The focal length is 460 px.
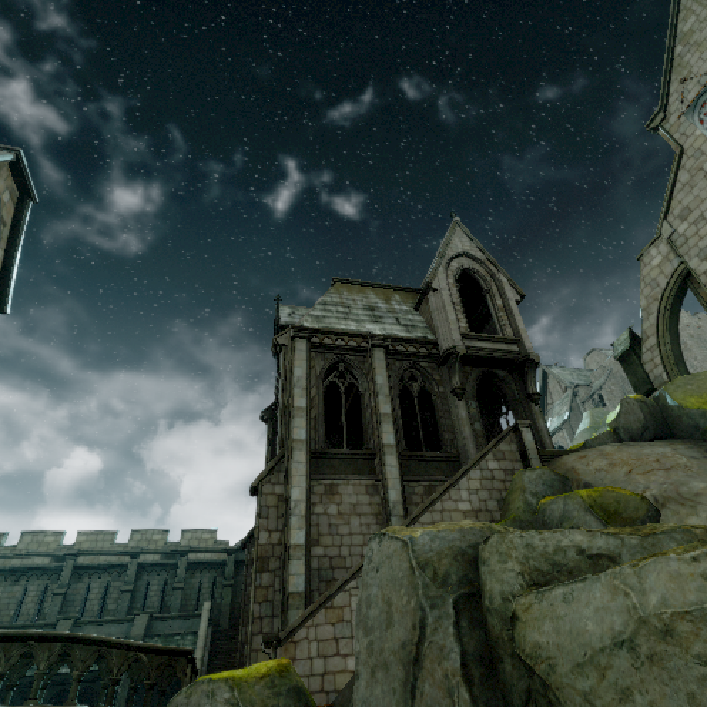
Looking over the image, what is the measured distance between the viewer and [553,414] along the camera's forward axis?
5559 centimetres

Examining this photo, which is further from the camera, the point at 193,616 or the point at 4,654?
the point at 193,616

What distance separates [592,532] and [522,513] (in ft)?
27.6

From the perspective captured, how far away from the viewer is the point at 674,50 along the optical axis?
19448 millimetres

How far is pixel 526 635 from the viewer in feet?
14.0

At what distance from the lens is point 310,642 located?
11145mm

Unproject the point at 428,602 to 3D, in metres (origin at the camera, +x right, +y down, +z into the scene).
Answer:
(0.95, 3.06, 5.72)

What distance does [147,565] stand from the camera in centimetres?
2990

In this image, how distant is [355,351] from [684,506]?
12807mm

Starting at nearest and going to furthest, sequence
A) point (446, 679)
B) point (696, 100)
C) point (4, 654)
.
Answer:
point (446, 679), point (4, 654), point (696, 100)

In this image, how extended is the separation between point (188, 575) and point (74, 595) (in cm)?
614

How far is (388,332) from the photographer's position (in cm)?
2094

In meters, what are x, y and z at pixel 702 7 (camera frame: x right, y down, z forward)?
(15.18, -15.03, 18.23)

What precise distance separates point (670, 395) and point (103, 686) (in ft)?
60.8

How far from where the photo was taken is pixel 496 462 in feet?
49.8

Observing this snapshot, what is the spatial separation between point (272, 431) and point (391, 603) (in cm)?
1824

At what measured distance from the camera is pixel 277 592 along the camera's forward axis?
13.8 meters

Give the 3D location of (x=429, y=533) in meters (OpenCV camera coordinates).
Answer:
(1.10, 2.51, 6.45)

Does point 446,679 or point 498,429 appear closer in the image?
point 446,679

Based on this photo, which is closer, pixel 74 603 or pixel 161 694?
pixel 161 694

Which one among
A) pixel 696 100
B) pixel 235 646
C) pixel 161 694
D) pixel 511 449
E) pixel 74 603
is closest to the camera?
pixel 161 694

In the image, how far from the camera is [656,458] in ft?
40.5

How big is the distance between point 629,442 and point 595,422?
93.8 feet
